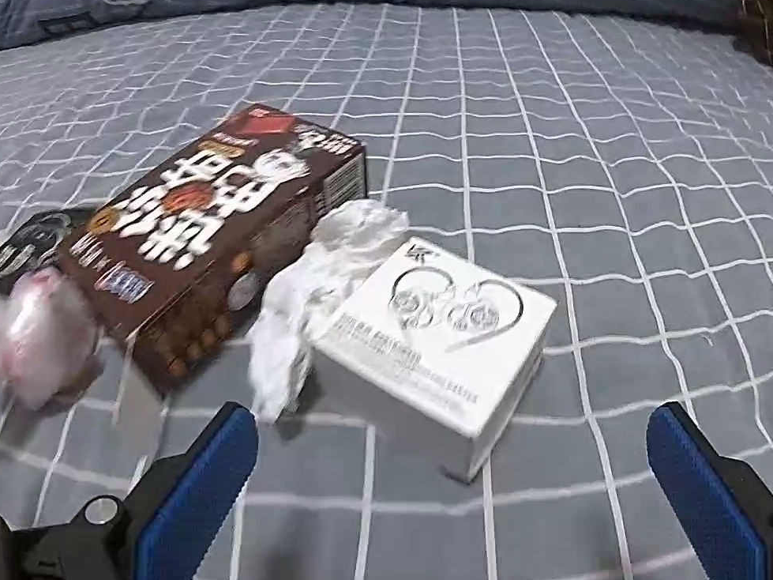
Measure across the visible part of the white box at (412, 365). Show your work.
Real size ~ 7.8 cm
Endpoints: (374, 432), (473, 263)
Size in pixels = sqrt((473 - 374)**2 + (432 - 263)**2) = 196 px
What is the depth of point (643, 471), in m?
0.176
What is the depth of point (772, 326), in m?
0.233
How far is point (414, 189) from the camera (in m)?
0.291
